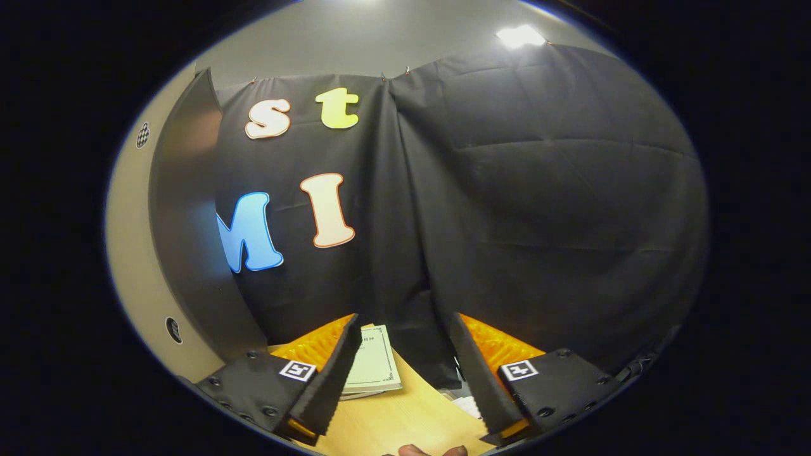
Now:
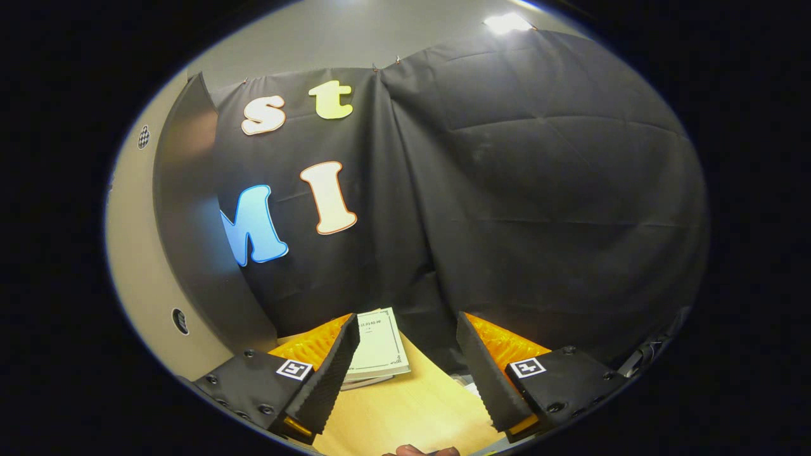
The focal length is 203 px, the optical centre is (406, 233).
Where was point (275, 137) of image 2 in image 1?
[278, 143]
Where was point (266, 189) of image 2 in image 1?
[265, 196]
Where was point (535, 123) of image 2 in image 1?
[541, 146]
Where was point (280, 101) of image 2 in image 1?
[286, 105]
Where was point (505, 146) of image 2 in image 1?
[510, 168]
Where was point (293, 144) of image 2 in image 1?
[296, 152]
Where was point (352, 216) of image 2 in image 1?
[350, 231]
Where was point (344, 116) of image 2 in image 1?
[349, 126]
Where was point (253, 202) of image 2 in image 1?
[251, 210]
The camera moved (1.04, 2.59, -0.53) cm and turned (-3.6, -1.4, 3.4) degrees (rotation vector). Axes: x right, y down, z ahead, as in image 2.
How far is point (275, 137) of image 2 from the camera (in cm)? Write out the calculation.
In image 1: (278, 143)
Lens distortion: too large to triangulate
Estimated depth ≈ 52.6 cm
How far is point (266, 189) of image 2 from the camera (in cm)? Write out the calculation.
In image 1: (265, 196)
Lens distortion: too large to triangulate
Estimated depth ≈ 52.8 cm
